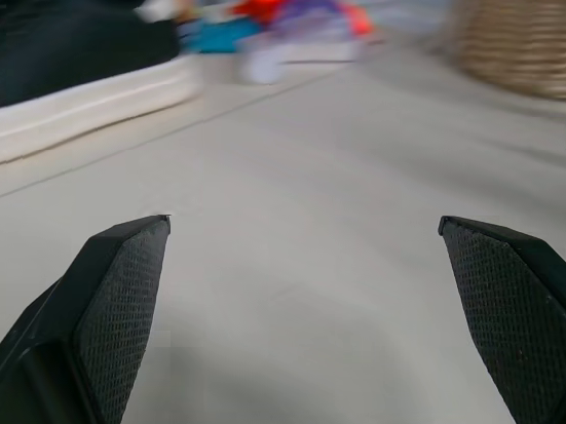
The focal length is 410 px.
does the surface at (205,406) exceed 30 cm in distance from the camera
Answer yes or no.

No

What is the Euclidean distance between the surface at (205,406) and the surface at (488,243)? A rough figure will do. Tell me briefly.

Just about 11 cm.

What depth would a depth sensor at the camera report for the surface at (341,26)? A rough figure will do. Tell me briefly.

Estimated at 46 cm.

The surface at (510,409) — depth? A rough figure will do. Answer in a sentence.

It's 8 cm away.

